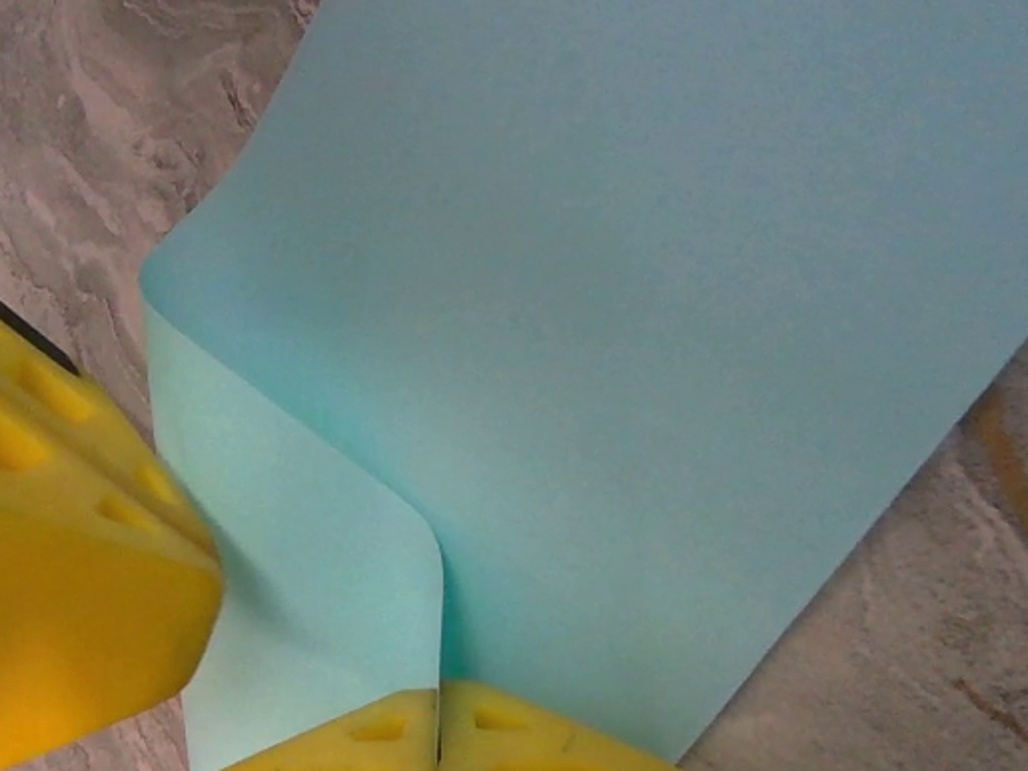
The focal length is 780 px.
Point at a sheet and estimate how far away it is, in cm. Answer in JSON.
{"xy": [687, 310], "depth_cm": 8.3}
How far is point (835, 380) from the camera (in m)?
0.075
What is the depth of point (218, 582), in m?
0.081
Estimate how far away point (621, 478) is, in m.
0.087
